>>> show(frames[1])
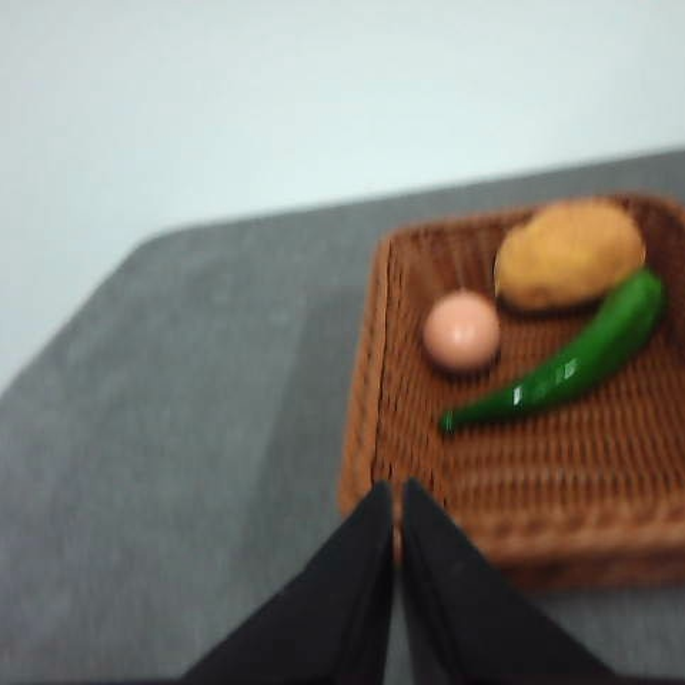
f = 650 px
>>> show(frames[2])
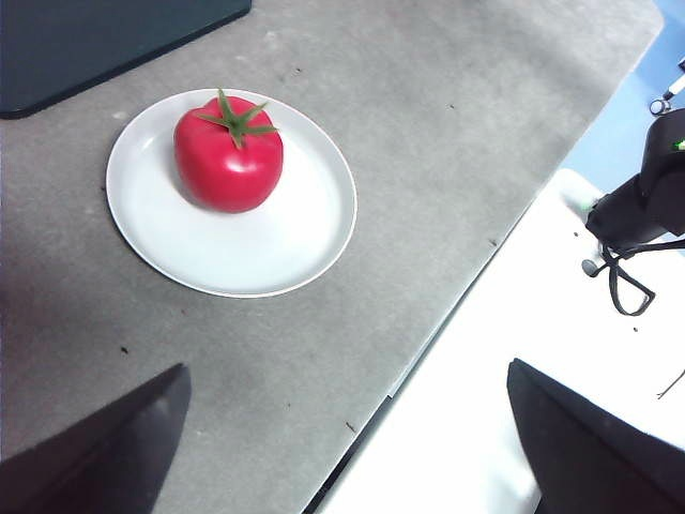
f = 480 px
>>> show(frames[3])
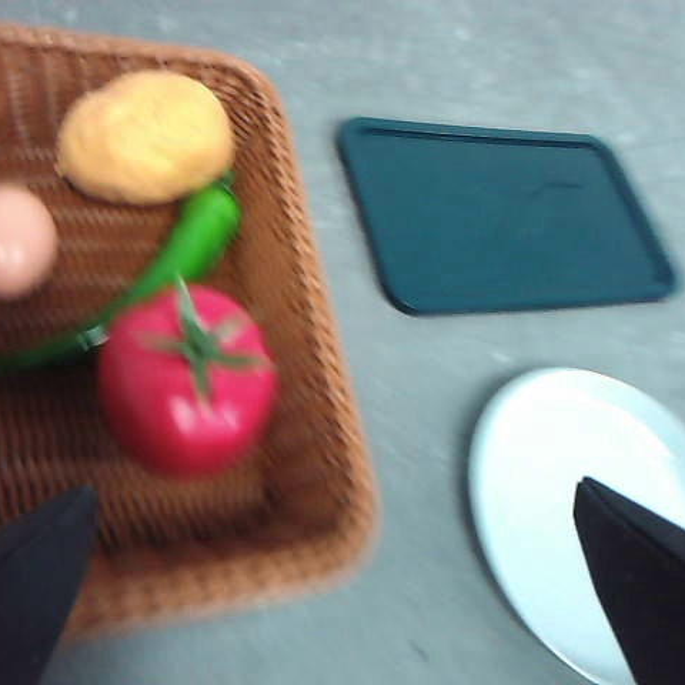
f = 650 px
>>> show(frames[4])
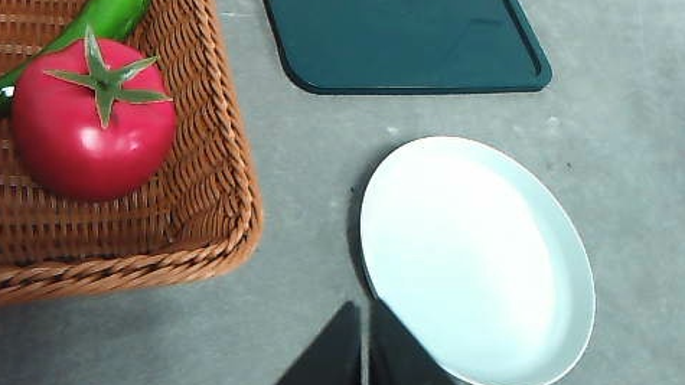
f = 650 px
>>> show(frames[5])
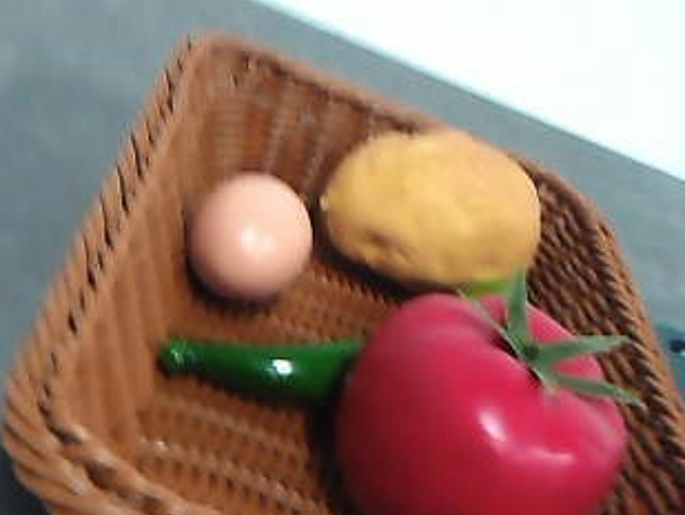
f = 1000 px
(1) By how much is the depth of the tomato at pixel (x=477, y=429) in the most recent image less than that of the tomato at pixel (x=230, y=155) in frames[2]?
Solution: 3.0 inches
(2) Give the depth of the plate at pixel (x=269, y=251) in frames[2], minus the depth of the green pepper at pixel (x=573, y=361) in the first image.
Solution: 2.0 inches
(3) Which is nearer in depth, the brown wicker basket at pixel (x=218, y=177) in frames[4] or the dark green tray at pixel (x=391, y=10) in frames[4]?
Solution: The brown wicker basket
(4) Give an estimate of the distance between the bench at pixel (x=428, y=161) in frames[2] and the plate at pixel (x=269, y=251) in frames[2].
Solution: 7.7 inches
